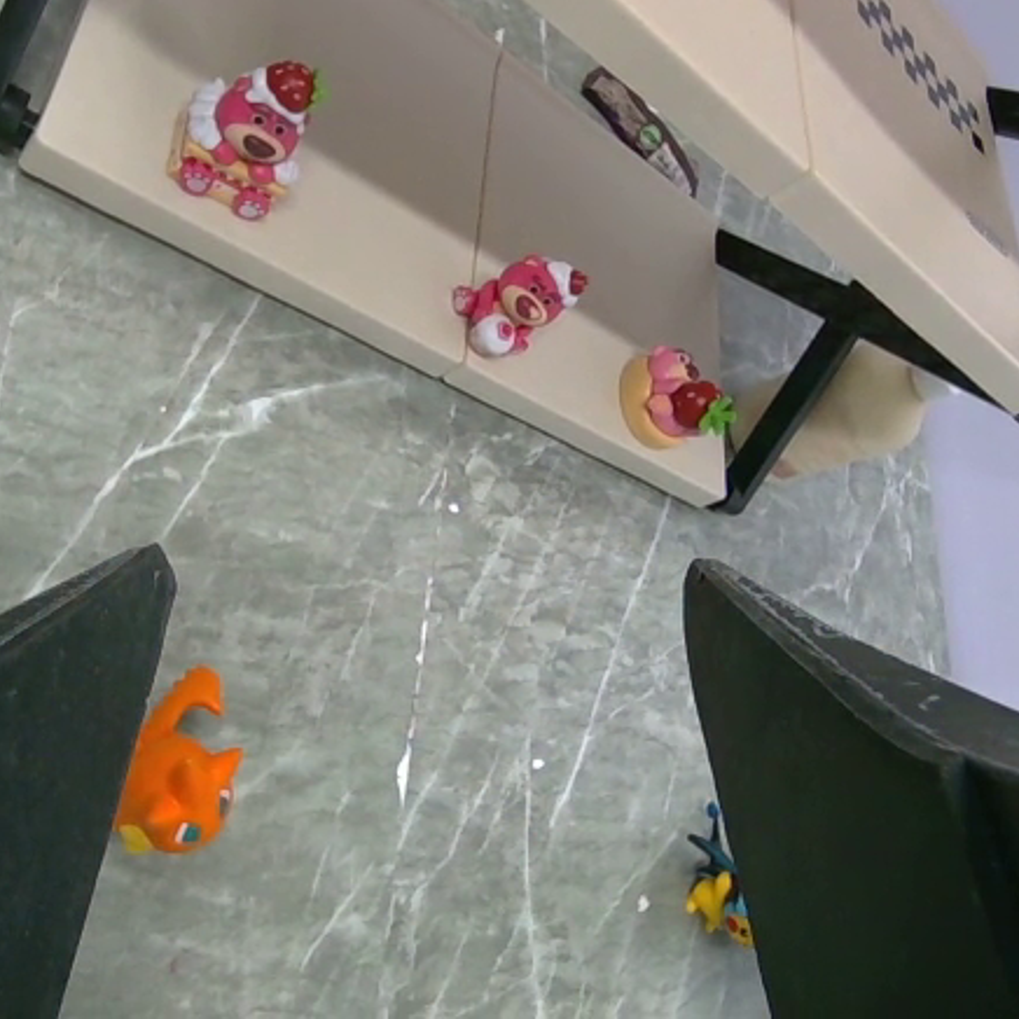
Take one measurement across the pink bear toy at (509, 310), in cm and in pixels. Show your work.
Physical size ~ 6.6 cm
Opposite edges: (468, 329), (585, 277)
Size in the image = sqrt((585 - 468)**2 + (329 - 277)**2) = 128 px
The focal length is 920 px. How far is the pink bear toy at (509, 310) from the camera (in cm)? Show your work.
Depth = focal length * physical size / size in the image = 920 * 6.6 / 128 = 47.4 cm
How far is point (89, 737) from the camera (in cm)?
11.8
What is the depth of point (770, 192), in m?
0.35
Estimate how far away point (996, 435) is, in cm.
92.6
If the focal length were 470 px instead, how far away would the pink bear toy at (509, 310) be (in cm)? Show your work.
Depth = focal length * physical size / size in the image = 470 * 6.6 / 128 = 24.2 cm
